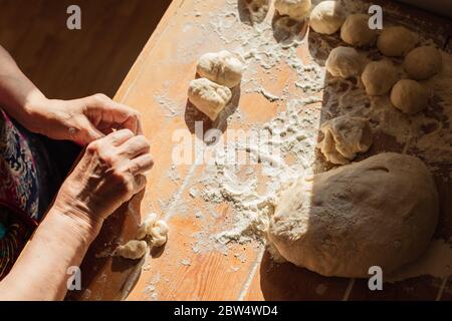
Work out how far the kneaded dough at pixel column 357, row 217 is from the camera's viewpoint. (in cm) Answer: about 115.0 centimetres
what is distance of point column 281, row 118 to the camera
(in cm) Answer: about 128.9 centimetres
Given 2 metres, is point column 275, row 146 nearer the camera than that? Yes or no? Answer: yes
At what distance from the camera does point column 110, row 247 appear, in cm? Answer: about 123.1 centimetres
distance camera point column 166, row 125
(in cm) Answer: about 130.5 centimetres
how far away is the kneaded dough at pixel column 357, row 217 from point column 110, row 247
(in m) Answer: about 0.364 metres
